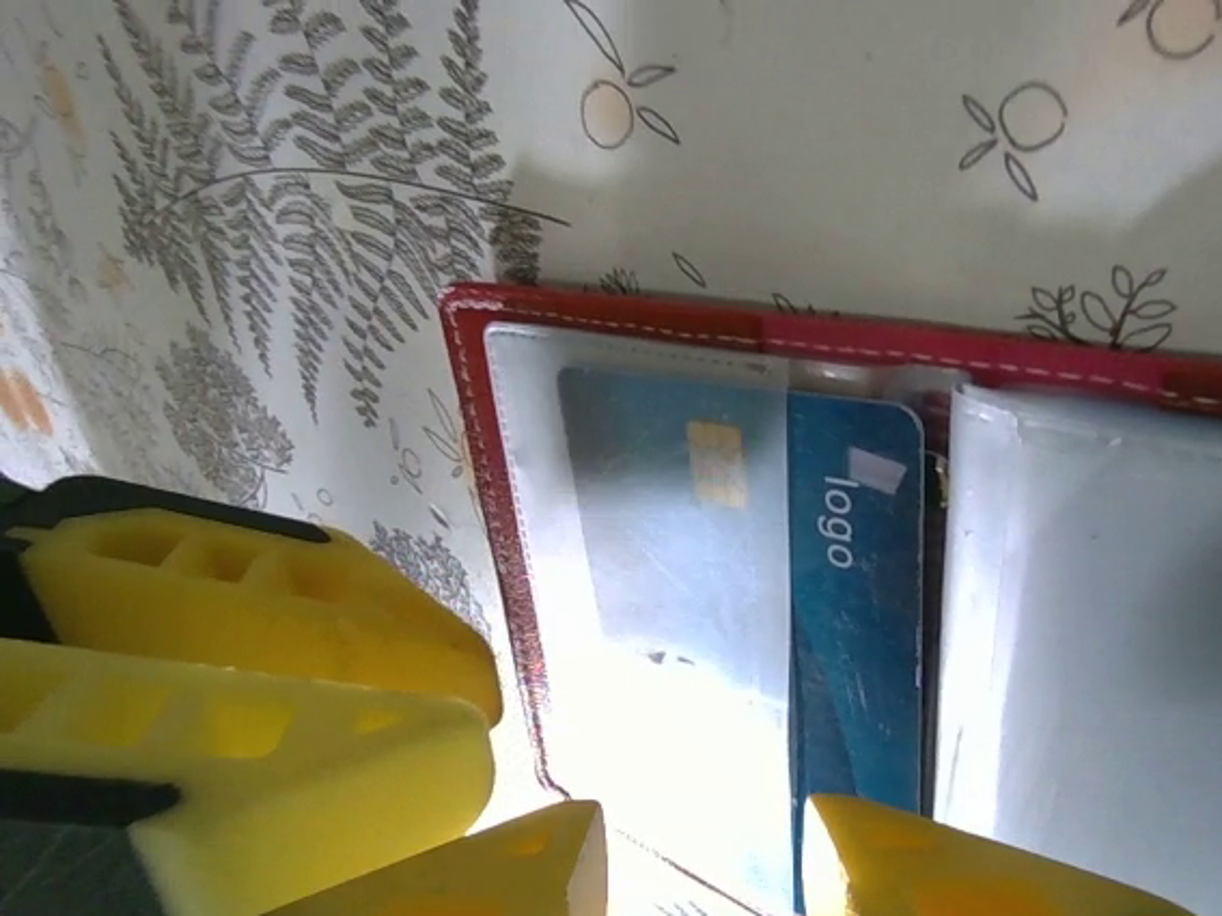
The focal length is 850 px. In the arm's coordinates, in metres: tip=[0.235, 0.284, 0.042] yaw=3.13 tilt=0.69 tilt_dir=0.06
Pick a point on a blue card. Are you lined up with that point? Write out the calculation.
Blue card: pixel (856, 626)
Where the gripper would land if lowered vertically: (843, 698)
Offset right in the picture: about 0.001 m
Offset up in the picture: about 0.012 m
Picture right, in the arm's axes = (cos(yaw), sin(yaw)) = (cos(3.13), sin(3.13)) = (-1.000, 0.012)
Picture up, in the arm's axes = (-sin(yaw), cos(yaw)) = (-0.012, -1.000)
Move = offset right * picture right + offset up * picture up = 0.001 * (-1.000, 0.012) + 0.012 * (-0.012, -1.000) = (-0.001, -0.012) m
Target = tip + move = (0.235, 0.284) + (-0.001, -0.012) = (0.234, 0.272) m
Length of the move = sqrt((-0.001)^2 + (-0.012)^2) = 0.012 m
Lined up (within 0.02 m)? 0.012 < 0.02, so yes
